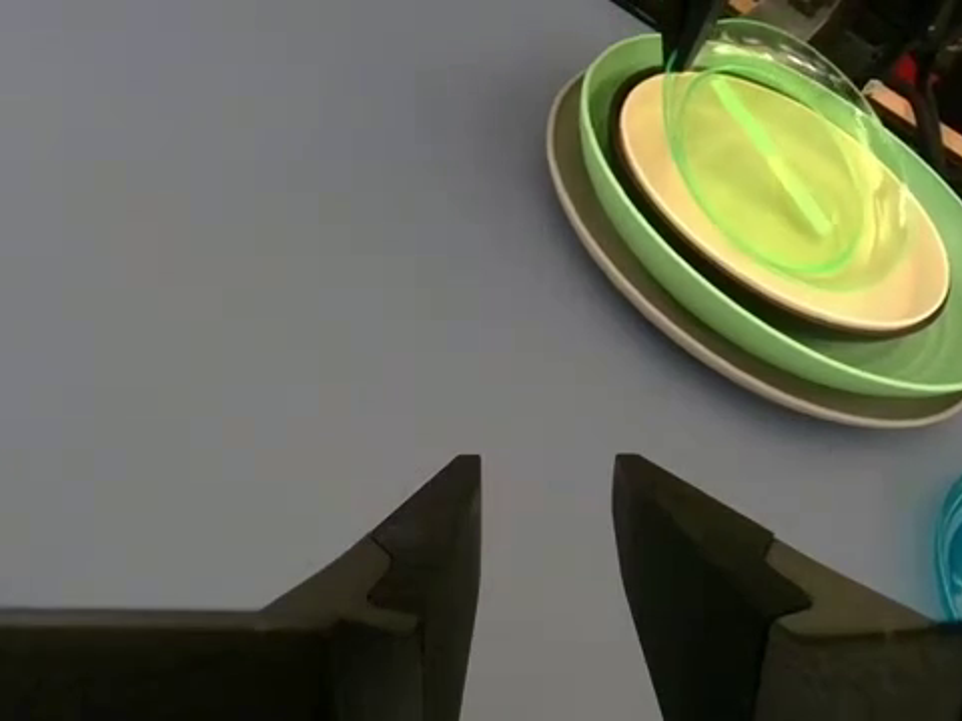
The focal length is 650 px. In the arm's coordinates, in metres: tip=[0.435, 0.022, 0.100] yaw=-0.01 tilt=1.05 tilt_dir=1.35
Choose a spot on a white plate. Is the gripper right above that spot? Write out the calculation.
White plate: at (908, 287)
Going straight down, the gripper lands at: (398, 642)
Offset right in the picture ≈ 0.230 m
Offset up in the picture ≈ 0.176 m
Picture right, in the arm's axes = (cos(yaw), sin(yaw)) = (cos(-0.01), sin(-0.01)) = (1.000, -0.010)
Picture up, in the arm's axes = (-sin(yaw), cos(yaw)) = (0.010, 1.000)
Move = offset right × picture right + offset up × picture up = 0.230 × (1.000, -0.010) + 0.176 × (0.010, 1.000) = (0.232, 0.174) m
Goal = tip + move = (0.435, 0.022) + (0.232, 0.174) = (0.667, 0.196) m
Length of the move = √(0.232² + 0.174²) = 0.290 m
Lined up (within 0.02 m)? 0.290 ≥ 0.02, so no
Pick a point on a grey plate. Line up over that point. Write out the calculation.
Grey plate: at (642, 301)
Going straight down, the gripper lands at: (398, 642)
Offset right in the picture ≈ 0.087 m
Offset up in the picture ≈ 0.141 m
Picture right, in the arm's axes = (cos(yaw), sin(yaw)) = (cos(-0.01), sin(-0.01)) = (1.000, -0.010)
Picture up, in the arm's axes = (-sin(yaw), cos(yaw)) = (0.010, 1.000)
Move = offset right × picture right + offset up × picture up = 0.087 × (1.000, -0.010) + 0.141 × (0.010, 1.000) = (0.088, 0.140) m
Goal = tip + move = (0.435, 0.022) + (0.088, 0.140) = (0.523, 0.162) m
Length of the move = √(0.088² + 0.140²) = 0.165 m
Lined up before moving (within 0.02 m)? 0.165 ≥ 0.02, so no
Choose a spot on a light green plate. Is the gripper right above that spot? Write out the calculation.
Light green plate: at (960, 343)
Going straight down, the gripper lands at: (398, 642)
Offset right in the picture ≈ 0.256 m
Offset up in the picture ≈ 0.152 m
Picture right, in the arm's axes = (cos(yaw), sin(yaw)) = (cos(-0.01), sin(-0.01)) = (1.000, -0.010)
Picture up, in the arm's axes = (-sin(yaw), cos(yaw)) = (0.010, 1.000)
Move = offset right × picture right + offset up × picture up = 0.256 × (1.000, -0.010) + 0.152 × (0.010, 1.000) = (0.258, 0.149) m
Goal = tip + move = (0.435, 0.022) + (0.258, 0.149) = (0.693, 0.171) m
Length of the move = √(0.258² + 0.149²) = 0.298 m
Lined up (within 0.02 m)? 0.298 ≥ 0.02, so no
